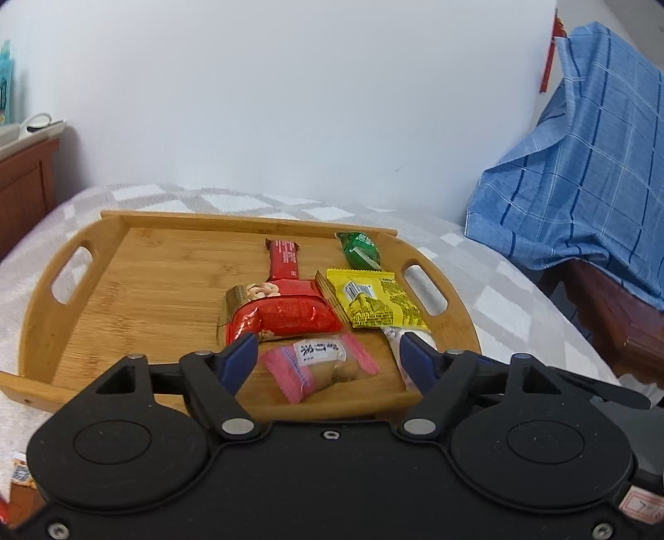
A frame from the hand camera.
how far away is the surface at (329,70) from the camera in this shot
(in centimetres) The surface at (329,70) appears at a camera distance of 48.6 centimetres.
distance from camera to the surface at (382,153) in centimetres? From the look of it, the surface at (382,153) is 59.7 centimetres from the camera.
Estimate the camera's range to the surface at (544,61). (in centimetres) The surface at (544,61) lies at roughly 51.7 centimetres from the camera.
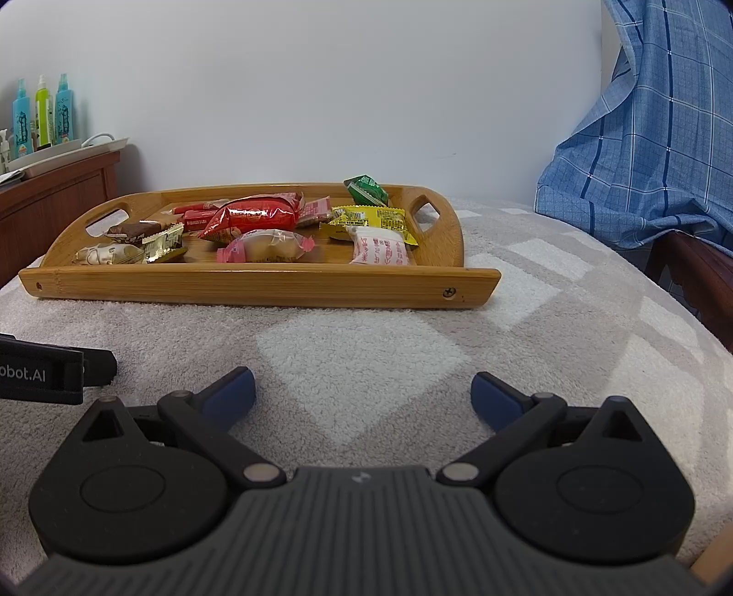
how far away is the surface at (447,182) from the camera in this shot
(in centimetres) The surface at (447,182) appears at a camera distance of 64.2 centimetres.
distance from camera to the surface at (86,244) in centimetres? From the look of it, the surface at (86,244) is 24.7 centimetres from the camera.
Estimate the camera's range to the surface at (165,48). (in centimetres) The surface at (165,48) lies at roughly 48.5 centimetres from the camera.
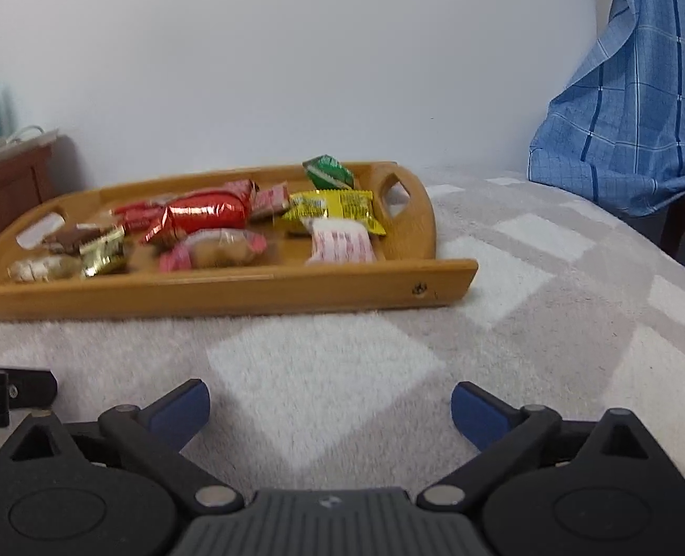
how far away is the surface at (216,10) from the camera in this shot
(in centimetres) The surface at (216,10) appears at a camera distance of 51.3 centimetres.
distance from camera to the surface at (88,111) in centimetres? From the look of it, the surface at (88,111) is 57.3 centimetres from the camera.
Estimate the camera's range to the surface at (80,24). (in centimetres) The surface at (80,24) lies at roughly 48.6 centimetres from the camera.
